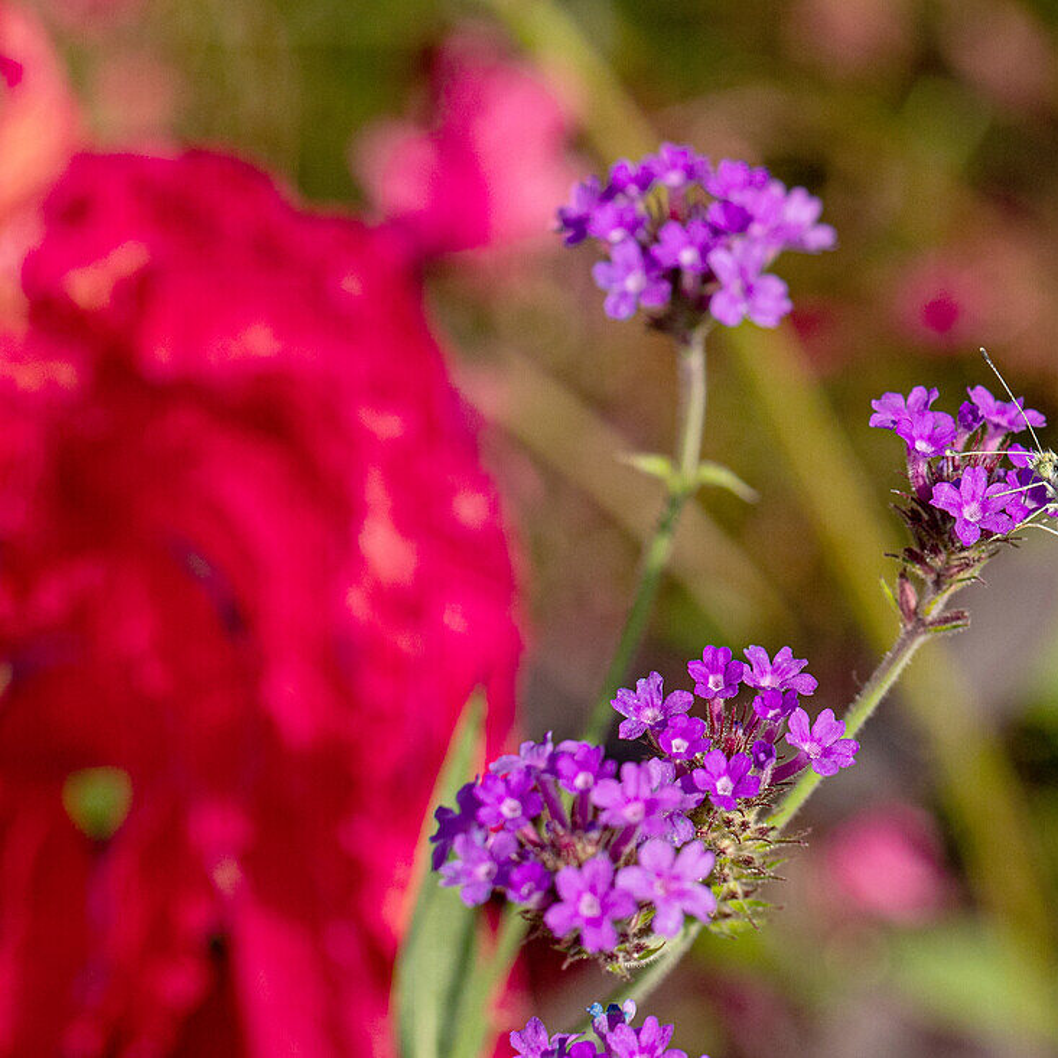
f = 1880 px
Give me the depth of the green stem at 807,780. 15.5 cm
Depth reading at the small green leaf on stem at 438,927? 16.4 cm
